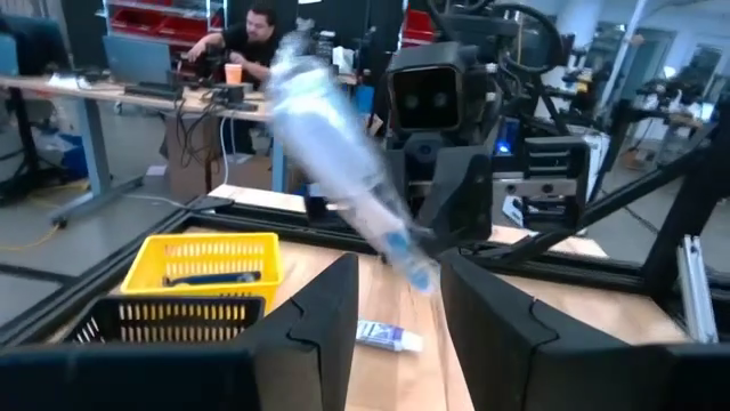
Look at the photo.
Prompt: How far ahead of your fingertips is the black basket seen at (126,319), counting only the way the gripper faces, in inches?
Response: approx. 7.6 in

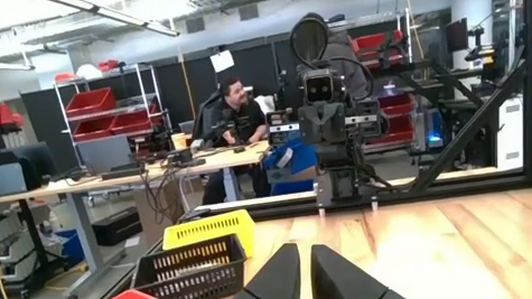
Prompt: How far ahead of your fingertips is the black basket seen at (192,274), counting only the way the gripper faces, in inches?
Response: approx. 12.4 in

